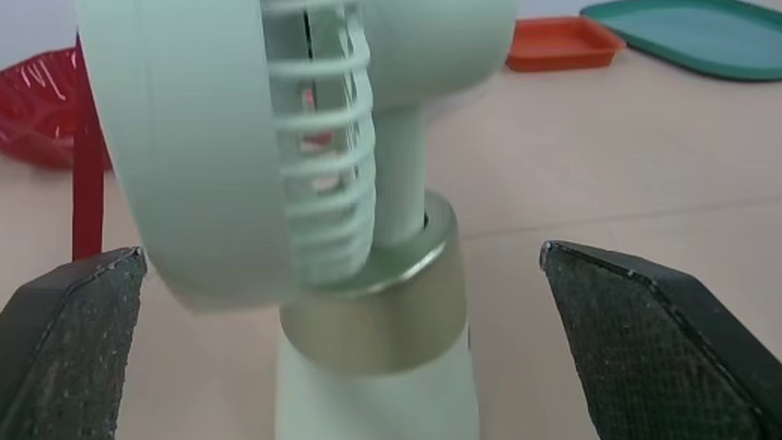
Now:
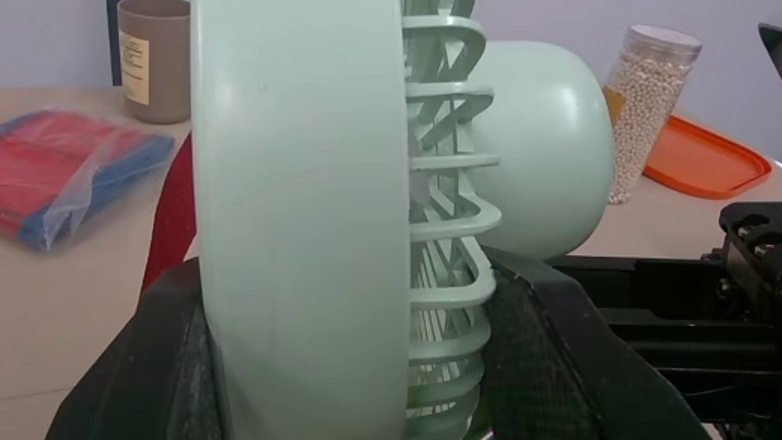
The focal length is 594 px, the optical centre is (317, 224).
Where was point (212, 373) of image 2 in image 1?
on the gripper
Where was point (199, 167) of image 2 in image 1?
moved
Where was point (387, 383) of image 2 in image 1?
moved
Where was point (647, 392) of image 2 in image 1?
on the gripper
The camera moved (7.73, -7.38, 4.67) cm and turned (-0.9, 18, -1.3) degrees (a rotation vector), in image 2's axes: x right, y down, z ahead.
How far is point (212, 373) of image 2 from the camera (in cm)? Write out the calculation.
Match in image 1: it moves with the camera, so can't triangulate
Depth by eye ≈ 7.4 cm
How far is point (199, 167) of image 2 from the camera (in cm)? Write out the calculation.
Match in image 1: it moved, so can't triangulate
Depth by eye ≈ 6.8 cm
